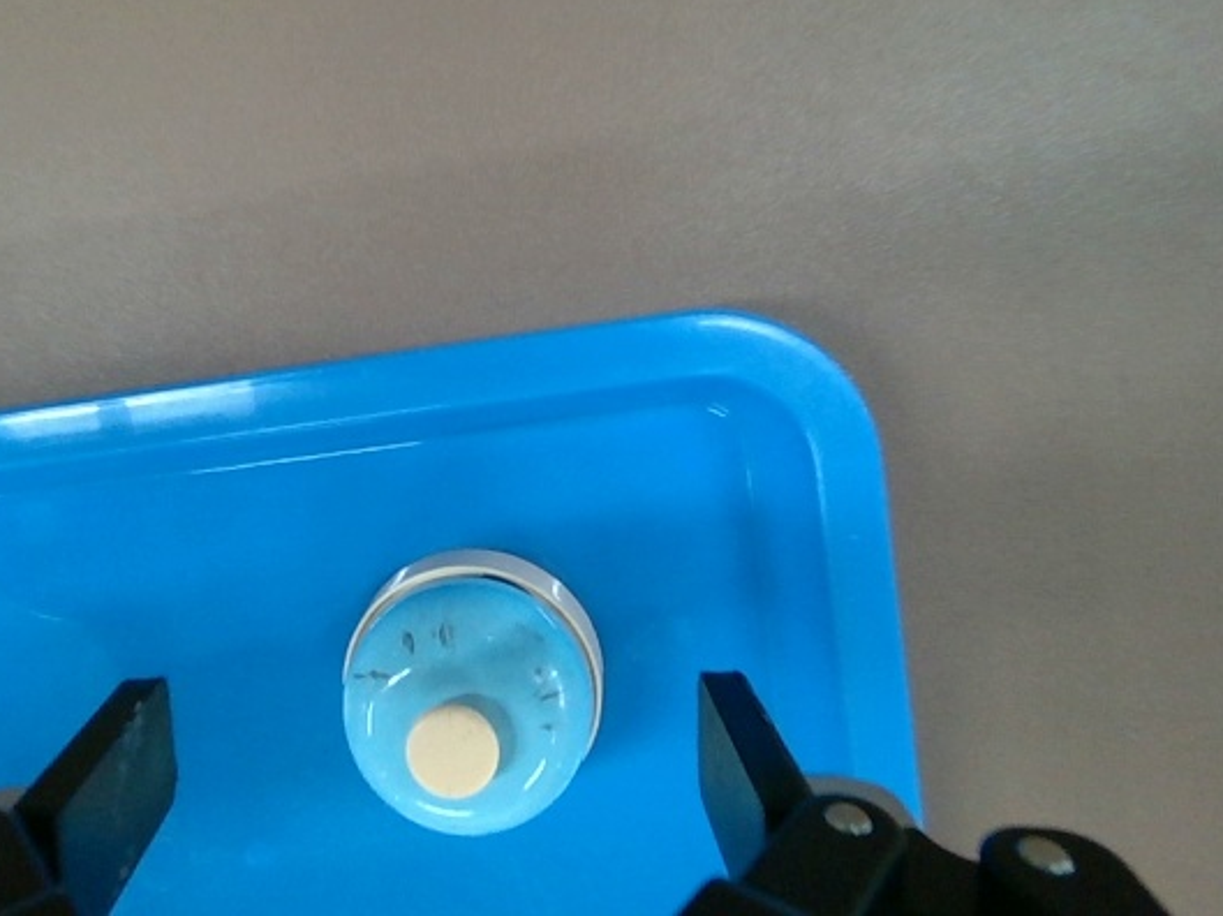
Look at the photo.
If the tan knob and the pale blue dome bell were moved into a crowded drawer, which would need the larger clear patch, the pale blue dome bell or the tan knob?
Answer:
the pale blue dome bell
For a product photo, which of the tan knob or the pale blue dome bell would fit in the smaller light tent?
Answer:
the tan knob
